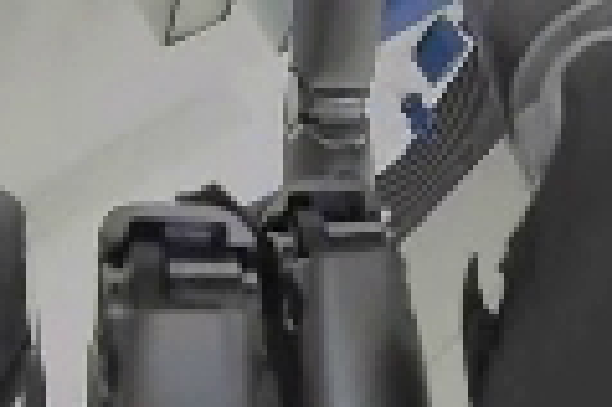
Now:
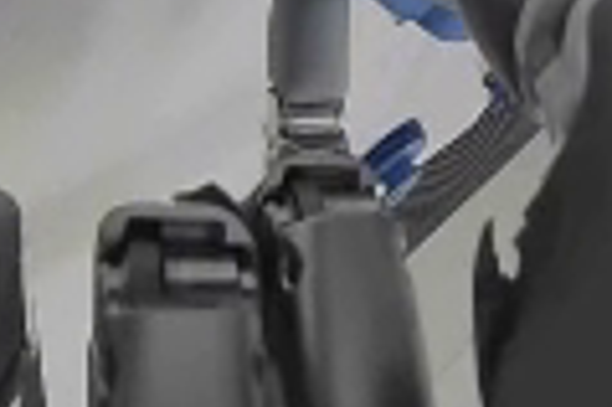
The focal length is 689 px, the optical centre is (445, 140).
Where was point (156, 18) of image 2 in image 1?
[33, 51]
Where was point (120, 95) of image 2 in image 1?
[6, 128]
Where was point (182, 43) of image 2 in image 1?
[64, 76]
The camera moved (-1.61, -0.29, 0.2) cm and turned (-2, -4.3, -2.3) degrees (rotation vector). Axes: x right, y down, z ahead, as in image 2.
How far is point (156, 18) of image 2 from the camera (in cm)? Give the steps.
Match in image 1: (33, 51)
Lens distortion: too large to triangulate
Estimated depth: about 12.7 cm
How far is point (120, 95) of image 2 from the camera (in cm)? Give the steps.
Match in image 1: (6, 128)
Lens distortion: too large to triangulate
Estimated depth: about 13.6 cm
